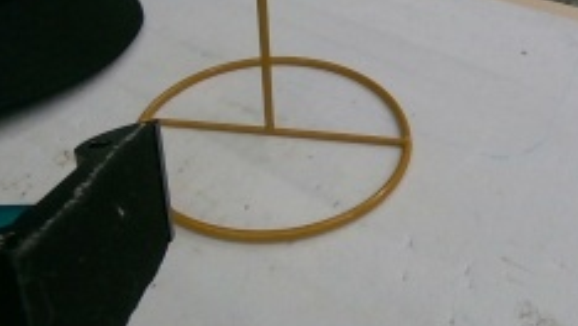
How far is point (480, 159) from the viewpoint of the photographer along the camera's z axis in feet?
0.95

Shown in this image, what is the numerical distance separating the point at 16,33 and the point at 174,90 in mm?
108

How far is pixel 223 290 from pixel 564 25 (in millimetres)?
338

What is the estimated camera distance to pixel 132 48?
0.39 metres

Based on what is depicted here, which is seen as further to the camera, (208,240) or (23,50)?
(23,50)

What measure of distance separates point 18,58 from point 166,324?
21.1 centimetres

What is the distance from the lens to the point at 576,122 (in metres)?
0.31

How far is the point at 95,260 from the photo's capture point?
7.3cm

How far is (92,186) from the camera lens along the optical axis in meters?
0.07

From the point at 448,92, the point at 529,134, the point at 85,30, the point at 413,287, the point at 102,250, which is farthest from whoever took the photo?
the point at 85,30

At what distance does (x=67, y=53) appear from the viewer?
359mm

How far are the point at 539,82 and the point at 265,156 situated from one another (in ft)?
0.63

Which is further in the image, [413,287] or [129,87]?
[129,87]

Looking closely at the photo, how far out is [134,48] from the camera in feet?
1.28

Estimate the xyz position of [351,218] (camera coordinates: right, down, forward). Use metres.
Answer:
(0.031, 0.026, 0.260)

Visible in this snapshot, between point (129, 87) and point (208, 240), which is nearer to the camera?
point (208, 240)

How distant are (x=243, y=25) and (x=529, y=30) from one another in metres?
0.22

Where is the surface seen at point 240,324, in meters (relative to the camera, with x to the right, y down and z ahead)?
(-0.018, 0.064, 0.225)

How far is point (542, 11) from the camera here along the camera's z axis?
42.1 centimetres

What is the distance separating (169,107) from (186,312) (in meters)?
0.15

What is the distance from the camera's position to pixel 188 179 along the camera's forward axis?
0.947 feet

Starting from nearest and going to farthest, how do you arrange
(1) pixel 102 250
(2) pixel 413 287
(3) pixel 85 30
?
1. (1) pixel 102 250
2. (2) pixel 413 287
3. (3) pixel 85 30

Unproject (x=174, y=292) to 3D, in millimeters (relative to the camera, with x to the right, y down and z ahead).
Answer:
(-47, 54, 238)
